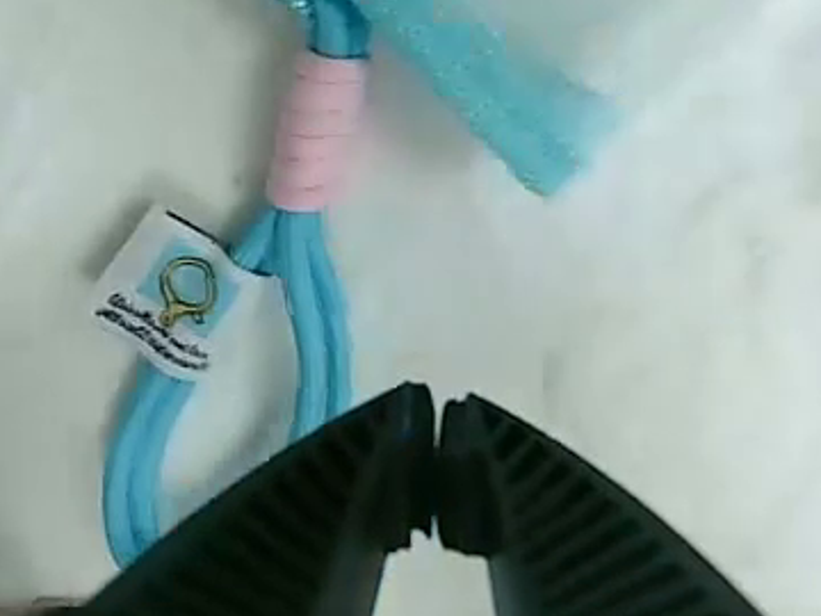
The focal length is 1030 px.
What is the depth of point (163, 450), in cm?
22.0
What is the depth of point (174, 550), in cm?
10.2
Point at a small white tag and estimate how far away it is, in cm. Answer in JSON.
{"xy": [163, 295], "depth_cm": 21.0}
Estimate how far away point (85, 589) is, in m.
0.237
